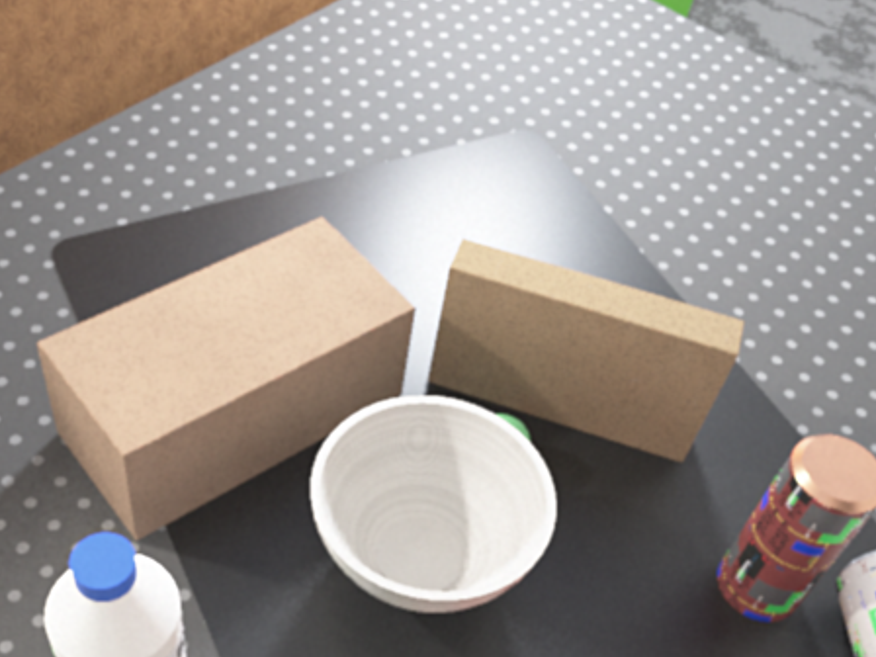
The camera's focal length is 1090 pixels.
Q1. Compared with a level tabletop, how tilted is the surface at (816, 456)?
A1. 0°

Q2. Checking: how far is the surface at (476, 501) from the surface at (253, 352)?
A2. 17.2 centimeters

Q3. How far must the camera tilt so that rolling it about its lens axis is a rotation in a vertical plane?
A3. 46°

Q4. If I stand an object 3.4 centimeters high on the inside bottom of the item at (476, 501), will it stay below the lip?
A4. yes

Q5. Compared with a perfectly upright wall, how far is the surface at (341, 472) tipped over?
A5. 23°

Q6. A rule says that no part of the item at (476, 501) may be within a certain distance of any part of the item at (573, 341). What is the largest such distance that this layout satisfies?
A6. 7.1 centimeters

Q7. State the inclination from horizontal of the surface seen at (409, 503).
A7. 48°

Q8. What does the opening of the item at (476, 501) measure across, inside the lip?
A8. 13.6 centimeters

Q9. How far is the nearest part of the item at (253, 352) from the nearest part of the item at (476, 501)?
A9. 4.0 centimeters

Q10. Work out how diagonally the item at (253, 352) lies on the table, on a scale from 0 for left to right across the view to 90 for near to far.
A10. 40°

